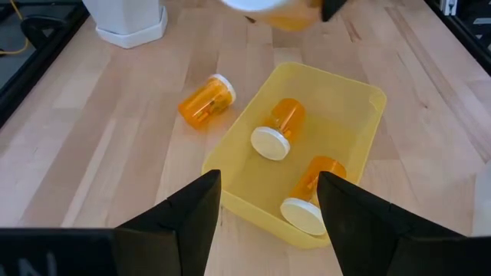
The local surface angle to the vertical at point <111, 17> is 2°.
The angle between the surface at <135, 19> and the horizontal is 85°.
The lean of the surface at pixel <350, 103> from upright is 5°.
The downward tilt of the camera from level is 53°.
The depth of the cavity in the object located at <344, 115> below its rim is 6.4 cm.
